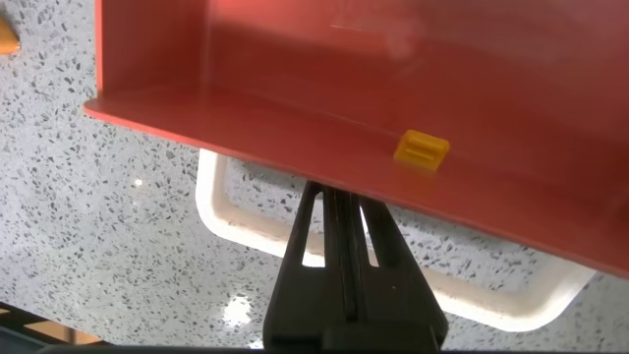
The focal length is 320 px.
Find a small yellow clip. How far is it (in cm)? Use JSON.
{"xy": [423, 148], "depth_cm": 12.2}
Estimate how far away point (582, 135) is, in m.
0.13
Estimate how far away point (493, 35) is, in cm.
12.1
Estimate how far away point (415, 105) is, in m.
0.13
